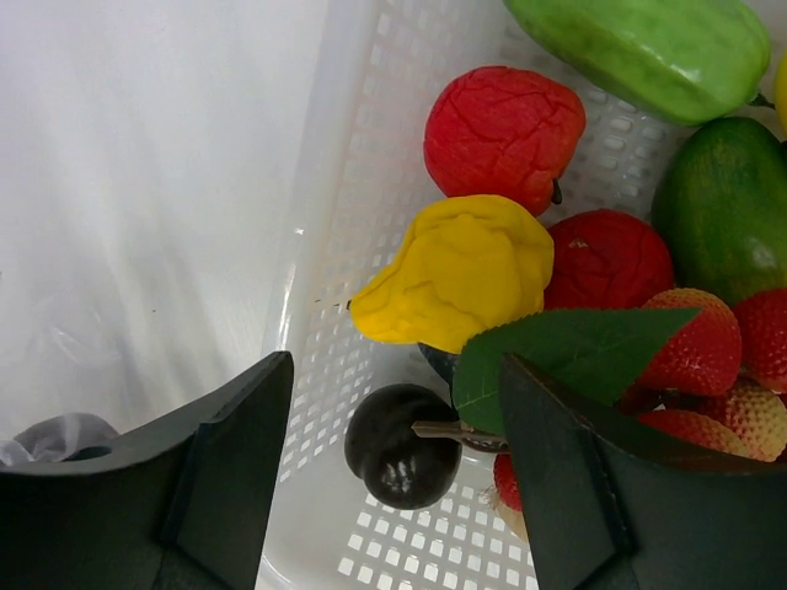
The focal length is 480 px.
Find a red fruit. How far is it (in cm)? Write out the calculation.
Pixel: (697, 363)
Opposite edges: (687, 393), (695, 290)
Span in pixels = sqrt((695 - 687)**2 + (393 - 290)**2) = 103 px
Real span ~ 3.6 cm
Distance from the camera = focal length * real span / span in pixels = 480 * 3.6 / 103 = 16.8 cm
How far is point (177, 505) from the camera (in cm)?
7.3
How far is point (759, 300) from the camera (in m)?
0.17
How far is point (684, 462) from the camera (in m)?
0.06
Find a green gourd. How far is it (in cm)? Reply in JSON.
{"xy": [686, 60], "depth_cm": 18.3}
